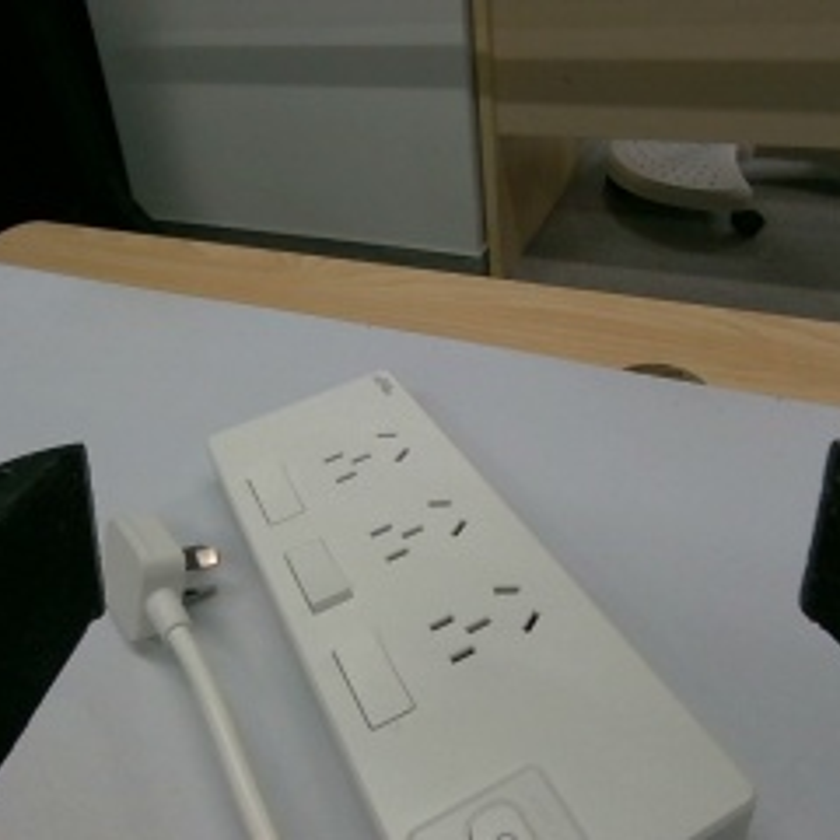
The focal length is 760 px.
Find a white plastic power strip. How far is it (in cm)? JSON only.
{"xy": [516, 733], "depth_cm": 20.0}
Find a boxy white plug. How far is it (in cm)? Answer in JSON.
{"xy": [155, 568], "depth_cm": 25.1}
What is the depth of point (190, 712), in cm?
24.6
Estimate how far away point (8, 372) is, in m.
0.43
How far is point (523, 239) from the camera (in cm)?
166.0
